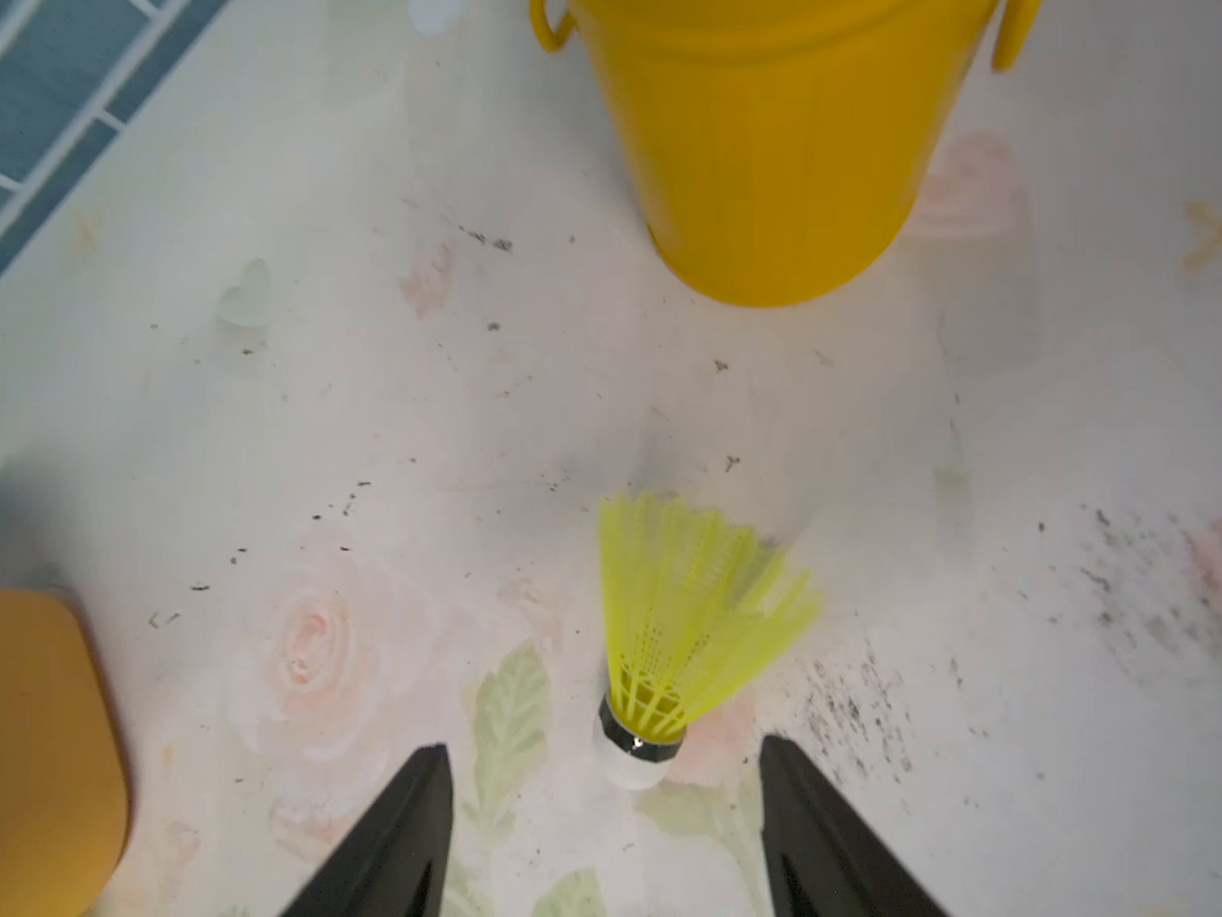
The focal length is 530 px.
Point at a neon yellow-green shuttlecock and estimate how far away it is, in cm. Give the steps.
Location: (712, 608)
Edges: (605, 620), (819, 607)
Size in the image = sqrt((819 - 605)^2 + (620 - 607)^2) = 214 px
Actual size ≈ 6.8 cm
Distance from the camera = focal length * actual size / size in the image = 530 * 6.8 / 214 = 16.8 cm
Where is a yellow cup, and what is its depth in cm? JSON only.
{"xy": [780, 87], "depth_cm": 10.2}
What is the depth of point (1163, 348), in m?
0.151
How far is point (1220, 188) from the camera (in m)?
0.152
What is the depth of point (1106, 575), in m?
0.147
